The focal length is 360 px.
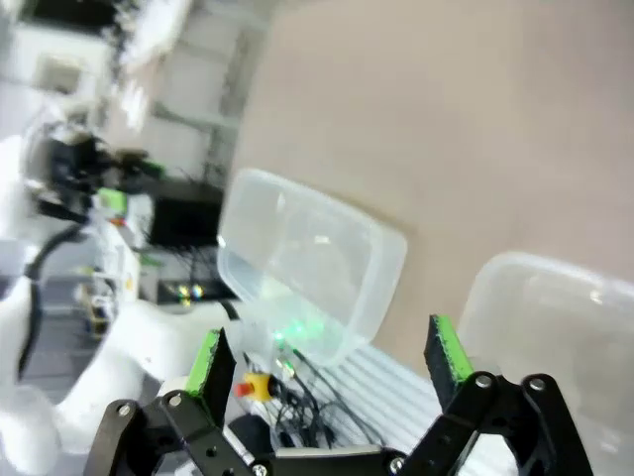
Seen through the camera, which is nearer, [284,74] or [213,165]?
[284,74]

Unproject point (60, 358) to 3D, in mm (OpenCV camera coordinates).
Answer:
(-2940, 1300, 3236)

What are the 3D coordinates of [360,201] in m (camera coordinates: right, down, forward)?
(0.064, -0.065, 0.540)

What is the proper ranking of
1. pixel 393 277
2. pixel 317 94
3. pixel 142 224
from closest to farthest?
pixel 393 277 < pixel 317 94 < pixel 142 224

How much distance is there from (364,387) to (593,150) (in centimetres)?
59.3

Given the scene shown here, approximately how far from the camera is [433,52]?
1.477 feet

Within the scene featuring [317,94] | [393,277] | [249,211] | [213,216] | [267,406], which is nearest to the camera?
[393,277]

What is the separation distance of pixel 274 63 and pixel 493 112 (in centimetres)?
51.7

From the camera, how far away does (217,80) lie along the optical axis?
265.1cm

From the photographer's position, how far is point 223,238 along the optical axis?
830 mm

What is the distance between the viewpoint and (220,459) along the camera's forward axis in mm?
75

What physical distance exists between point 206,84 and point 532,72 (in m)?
2.77

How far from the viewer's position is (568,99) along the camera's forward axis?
1.044 feet

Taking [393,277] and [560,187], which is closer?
[560,187]

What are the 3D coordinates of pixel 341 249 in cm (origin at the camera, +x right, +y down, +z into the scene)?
(3.7, 0.7, 56.4)

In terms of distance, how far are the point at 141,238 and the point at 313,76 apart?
1.22 m

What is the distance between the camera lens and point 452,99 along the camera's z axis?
17.00 inches

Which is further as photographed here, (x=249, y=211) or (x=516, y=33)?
(x=249, y=211)

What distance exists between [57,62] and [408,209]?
4353mm

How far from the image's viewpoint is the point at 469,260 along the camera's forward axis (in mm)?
412

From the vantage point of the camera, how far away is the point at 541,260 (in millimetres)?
340

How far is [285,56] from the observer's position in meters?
0.70

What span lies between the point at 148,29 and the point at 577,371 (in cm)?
238.6
